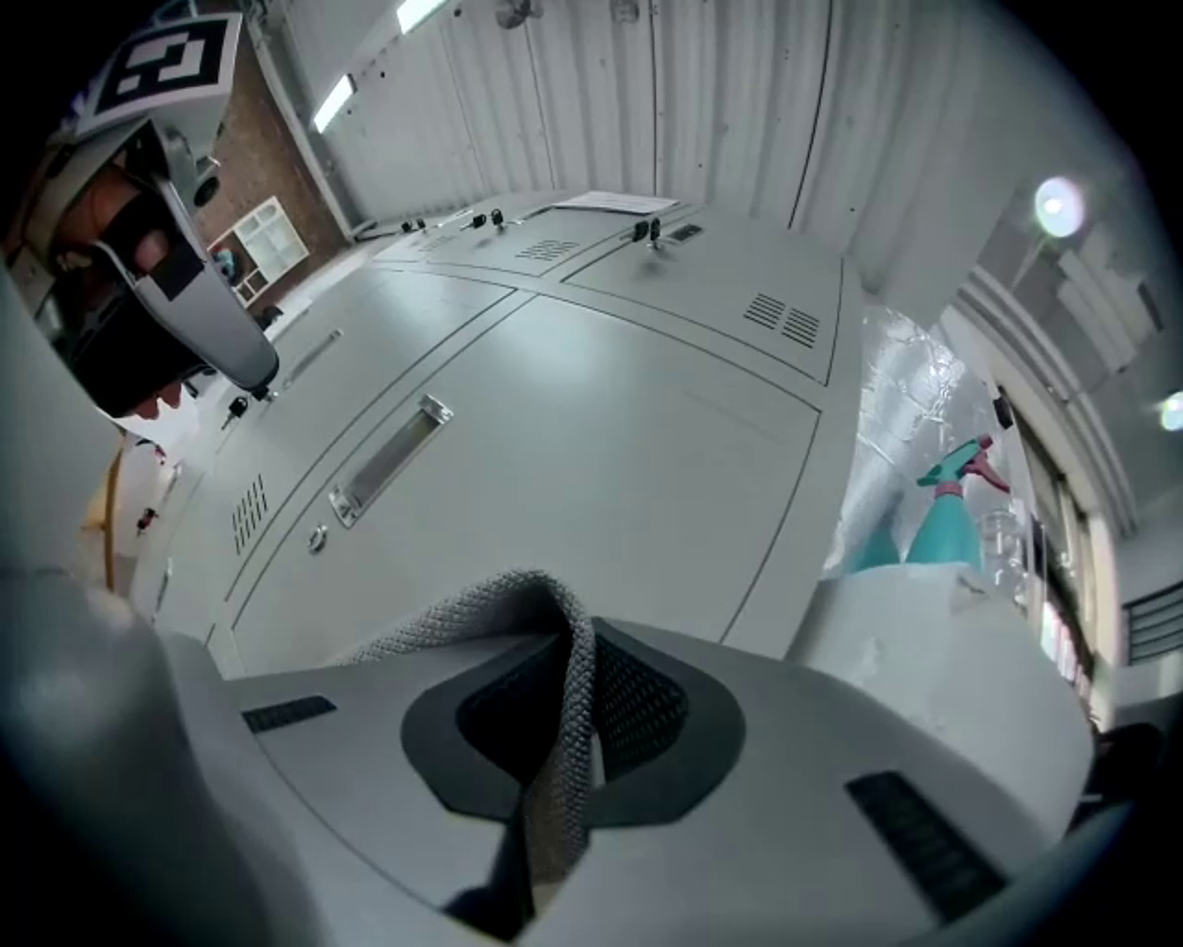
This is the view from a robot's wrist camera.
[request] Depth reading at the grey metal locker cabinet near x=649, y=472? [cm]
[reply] About 15.1 centimeters.
